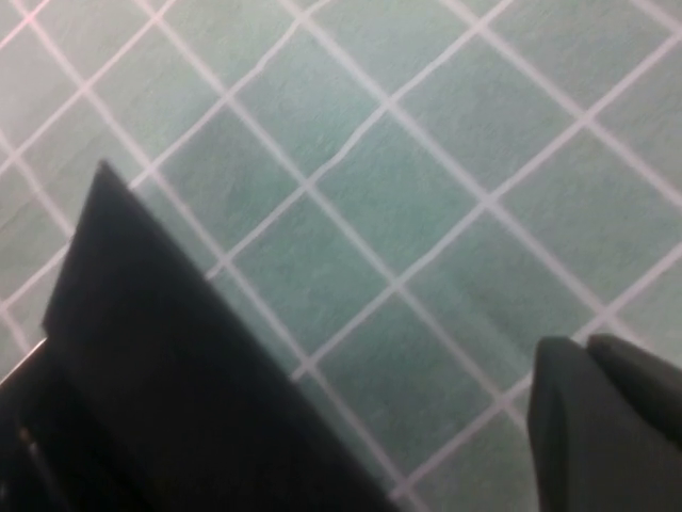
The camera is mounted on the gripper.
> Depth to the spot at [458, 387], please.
198 millimeters
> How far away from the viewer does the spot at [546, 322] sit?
195 millimeters
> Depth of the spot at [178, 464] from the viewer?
181 millimeters
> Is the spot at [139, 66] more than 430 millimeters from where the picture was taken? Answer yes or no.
no
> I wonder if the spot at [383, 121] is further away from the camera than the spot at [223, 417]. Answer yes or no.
yes
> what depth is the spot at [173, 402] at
182 millimeters
